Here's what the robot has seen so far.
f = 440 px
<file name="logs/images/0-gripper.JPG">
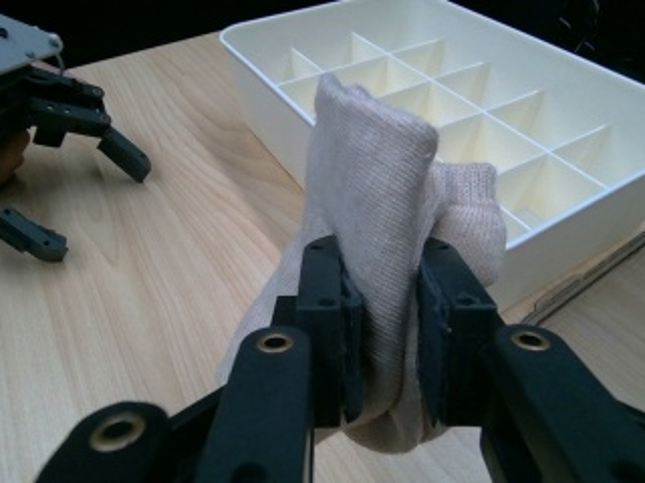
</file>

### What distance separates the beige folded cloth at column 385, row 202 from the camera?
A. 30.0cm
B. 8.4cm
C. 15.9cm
B

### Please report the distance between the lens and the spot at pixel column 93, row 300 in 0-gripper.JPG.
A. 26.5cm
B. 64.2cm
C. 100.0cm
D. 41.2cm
A

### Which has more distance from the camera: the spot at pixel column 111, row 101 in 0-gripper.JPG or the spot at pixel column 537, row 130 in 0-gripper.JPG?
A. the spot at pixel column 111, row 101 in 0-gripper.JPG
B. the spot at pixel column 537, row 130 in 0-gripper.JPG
A

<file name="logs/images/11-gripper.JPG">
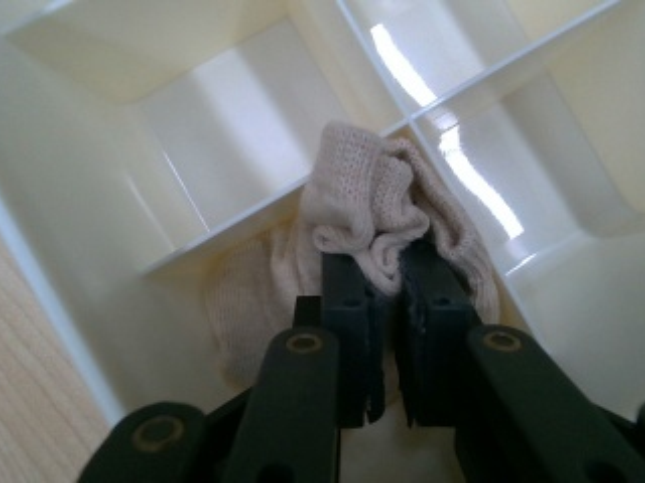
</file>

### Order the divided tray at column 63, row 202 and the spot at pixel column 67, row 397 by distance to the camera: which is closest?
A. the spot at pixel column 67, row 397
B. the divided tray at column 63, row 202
B

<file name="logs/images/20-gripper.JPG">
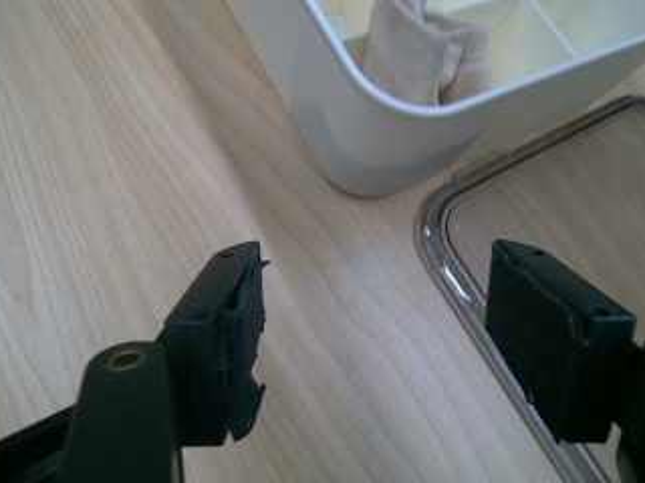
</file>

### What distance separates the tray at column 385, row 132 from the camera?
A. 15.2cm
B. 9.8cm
A

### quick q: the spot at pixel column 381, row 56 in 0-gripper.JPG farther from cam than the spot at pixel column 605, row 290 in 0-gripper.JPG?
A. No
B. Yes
B

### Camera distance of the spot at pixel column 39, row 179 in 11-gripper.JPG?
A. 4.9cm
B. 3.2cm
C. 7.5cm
C

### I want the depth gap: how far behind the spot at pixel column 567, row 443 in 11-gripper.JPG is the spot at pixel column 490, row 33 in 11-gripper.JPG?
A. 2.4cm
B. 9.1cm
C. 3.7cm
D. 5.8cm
B

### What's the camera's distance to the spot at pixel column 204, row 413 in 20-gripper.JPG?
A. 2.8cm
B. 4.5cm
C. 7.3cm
C

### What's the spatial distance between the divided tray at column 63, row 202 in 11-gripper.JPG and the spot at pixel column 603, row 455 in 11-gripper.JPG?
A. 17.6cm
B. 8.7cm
B

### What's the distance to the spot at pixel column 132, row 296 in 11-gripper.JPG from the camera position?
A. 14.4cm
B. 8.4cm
B

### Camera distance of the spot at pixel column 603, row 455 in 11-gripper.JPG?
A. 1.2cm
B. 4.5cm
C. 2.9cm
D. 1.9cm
B

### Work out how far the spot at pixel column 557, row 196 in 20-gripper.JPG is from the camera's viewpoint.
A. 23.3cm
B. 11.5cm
A

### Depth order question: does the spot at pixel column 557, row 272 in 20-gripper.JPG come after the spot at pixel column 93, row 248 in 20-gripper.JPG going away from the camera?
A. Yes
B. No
B

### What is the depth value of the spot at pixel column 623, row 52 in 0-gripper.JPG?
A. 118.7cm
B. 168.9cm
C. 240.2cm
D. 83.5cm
B

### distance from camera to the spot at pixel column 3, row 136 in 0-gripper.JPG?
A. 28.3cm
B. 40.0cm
A

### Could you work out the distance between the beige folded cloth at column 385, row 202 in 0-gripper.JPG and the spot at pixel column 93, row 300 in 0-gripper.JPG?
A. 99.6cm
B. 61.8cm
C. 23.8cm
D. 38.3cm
C

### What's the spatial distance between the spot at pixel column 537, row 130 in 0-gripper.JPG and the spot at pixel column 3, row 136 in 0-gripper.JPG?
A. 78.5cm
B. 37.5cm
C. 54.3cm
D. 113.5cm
B

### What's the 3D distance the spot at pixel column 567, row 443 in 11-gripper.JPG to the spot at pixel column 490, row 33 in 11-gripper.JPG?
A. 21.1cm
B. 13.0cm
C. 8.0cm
B

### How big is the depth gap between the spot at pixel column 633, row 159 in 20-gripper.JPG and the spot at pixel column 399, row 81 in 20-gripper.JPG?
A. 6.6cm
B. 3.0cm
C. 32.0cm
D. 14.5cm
A

